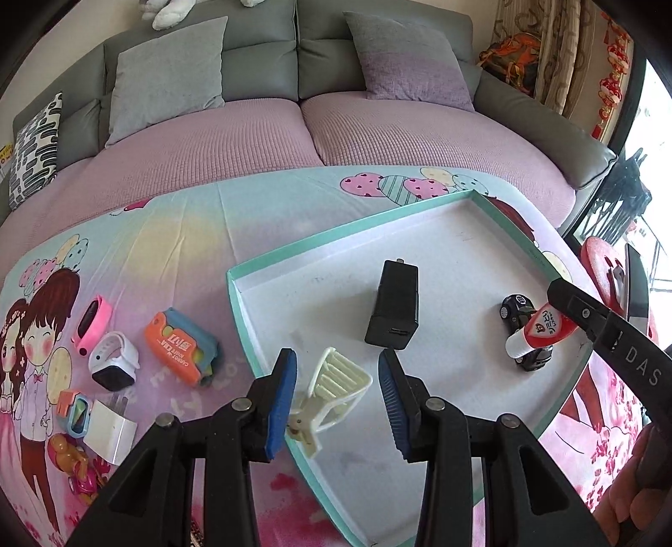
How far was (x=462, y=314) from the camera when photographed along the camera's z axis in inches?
8.03

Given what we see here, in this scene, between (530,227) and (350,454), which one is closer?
(350,454)

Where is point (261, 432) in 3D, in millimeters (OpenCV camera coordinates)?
(-22, 47, 64)

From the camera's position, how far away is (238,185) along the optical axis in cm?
31.0

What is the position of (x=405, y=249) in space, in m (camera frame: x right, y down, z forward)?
(0.067, -0.024, 0.246)

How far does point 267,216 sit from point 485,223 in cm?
25.6

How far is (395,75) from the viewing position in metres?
0.59

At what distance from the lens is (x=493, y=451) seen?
2.17 inches

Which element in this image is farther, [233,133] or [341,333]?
[233,133]

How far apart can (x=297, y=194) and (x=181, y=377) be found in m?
0.23

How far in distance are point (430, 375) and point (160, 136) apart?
2.274 feet

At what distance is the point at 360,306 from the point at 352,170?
21.6cm

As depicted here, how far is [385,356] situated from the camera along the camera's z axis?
4.14 inches

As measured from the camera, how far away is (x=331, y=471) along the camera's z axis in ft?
0.43

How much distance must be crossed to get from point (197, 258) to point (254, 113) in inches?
19.54

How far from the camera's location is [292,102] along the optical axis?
0.71m

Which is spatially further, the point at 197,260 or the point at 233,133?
the point at 233,133

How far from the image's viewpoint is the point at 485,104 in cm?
75.8

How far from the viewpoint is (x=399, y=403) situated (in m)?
0.08

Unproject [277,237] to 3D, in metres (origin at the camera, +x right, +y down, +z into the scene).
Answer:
(-0.058, -0.035, 0.251)

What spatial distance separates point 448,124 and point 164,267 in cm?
65.8

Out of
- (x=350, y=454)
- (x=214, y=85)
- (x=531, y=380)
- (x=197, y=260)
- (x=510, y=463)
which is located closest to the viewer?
(x=510, y=463)

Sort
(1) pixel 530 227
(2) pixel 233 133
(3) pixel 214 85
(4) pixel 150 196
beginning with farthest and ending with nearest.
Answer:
(3) pixel 214 85
(2) pixel 233 133
(4) pixel 150 196
(1) pixel 530 227
